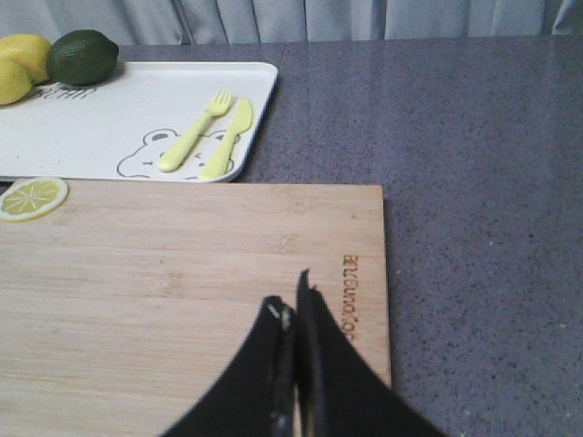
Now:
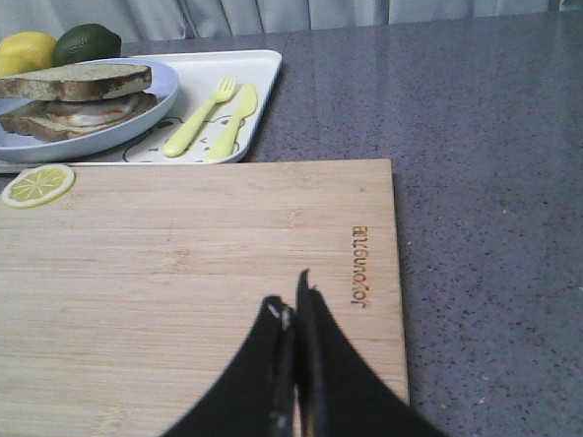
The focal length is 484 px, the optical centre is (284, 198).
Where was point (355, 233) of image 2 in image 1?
[345, 262]
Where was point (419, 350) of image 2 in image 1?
[404, 382]
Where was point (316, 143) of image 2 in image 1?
[310, 163]
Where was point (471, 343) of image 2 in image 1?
[454, 377]
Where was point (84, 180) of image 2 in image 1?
[77, 194]
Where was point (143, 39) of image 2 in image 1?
[138, 43]
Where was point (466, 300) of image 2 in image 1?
[451, 333]
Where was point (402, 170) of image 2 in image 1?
[393, 196]
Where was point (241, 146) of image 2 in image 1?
[236, 164]
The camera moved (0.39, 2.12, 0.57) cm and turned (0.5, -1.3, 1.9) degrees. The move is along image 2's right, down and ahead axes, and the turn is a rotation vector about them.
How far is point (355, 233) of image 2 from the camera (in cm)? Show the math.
Match in image 1: (345, 262)
Lens distortion: small
With the camera's turn undone = (345, 262) rotated by (-0.5, 1.3, -1.9) degrees = (358, 264)
Disparity in y = 264 - 233 = 31 px
Pixels from centre = 264 - 198 = 66 px
Depth = (focal length × move down - pixels from centre × move ahead) / disparity = (484 × 2.12 - 66 × 0.57) / 31 = (1026.08 - 37.62) / 31 = 988.46 / 31 = 31.9 cm
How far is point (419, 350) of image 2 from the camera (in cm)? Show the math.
Match in image 1: (404, 382)
Lens distortion: small
With the camera's turn undone = (404, 382) rotated by (-0.5, 1.3, -1.9) degrees = (422, 384)
Disparity in y = 384 - 350 = 34 px
Pixels from centre = 384 - 198 = 186 px
Depth = (focal length × move down - pixels from centre × move ahead) / disparity = (484 × 2.12 - 186 × 0.57) / 34 = (1026.08 - 106.02) / 34 = 920.06 / 34 = 27.1 cm
